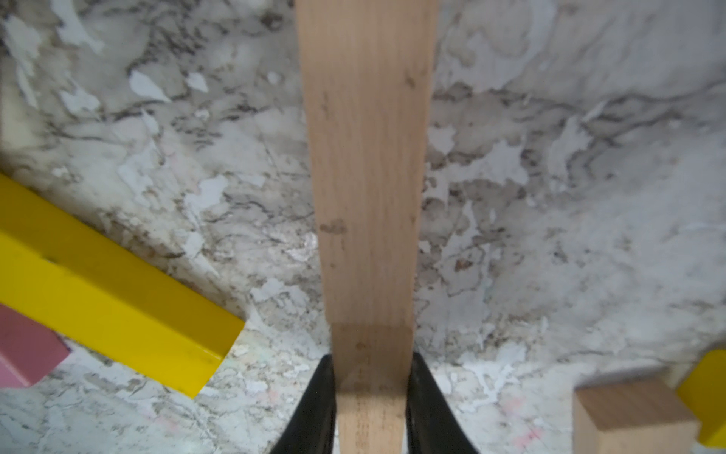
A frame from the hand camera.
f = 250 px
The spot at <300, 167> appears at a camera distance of 6.9 cm.
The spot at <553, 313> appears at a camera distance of 8.4 cm.
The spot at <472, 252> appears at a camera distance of 7.7 cm.
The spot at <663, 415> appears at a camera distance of 8.4 cm.
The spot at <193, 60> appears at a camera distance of 6.0 cm.
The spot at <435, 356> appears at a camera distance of 9.7 cm.
